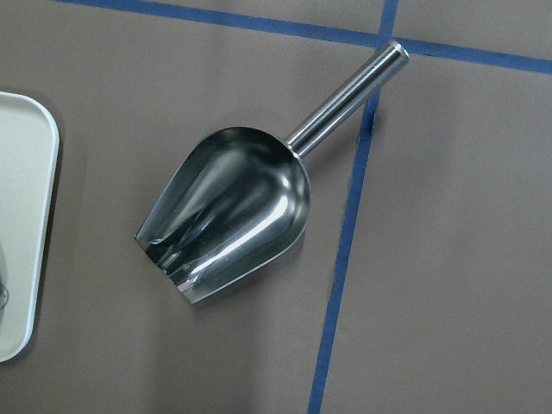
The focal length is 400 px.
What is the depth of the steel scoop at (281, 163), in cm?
26.9
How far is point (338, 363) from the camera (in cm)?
30.6
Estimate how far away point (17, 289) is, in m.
0.30
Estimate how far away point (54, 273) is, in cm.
31.0
